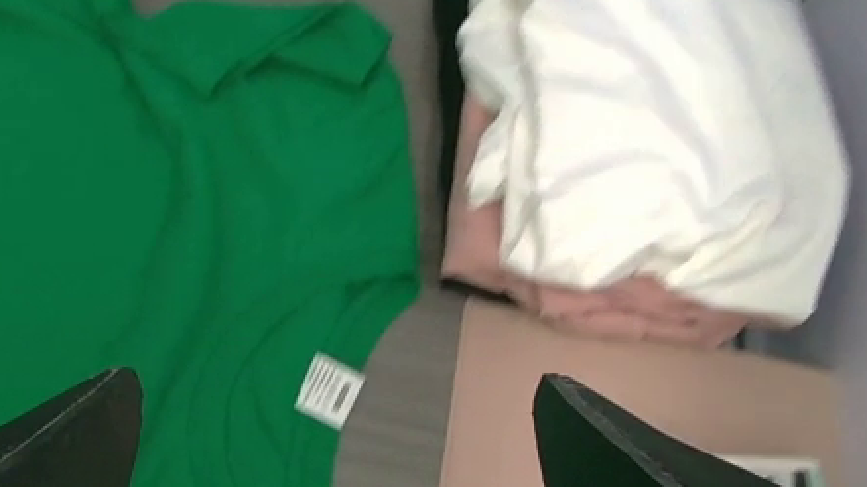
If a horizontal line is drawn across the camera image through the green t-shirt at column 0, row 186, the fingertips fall below it.
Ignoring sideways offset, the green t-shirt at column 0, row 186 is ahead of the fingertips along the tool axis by 25.2 centimeters.
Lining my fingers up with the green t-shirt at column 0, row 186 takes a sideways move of 20.0 centimeters to the left.
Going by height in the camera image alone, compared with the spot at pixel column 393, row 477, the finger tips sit higher.
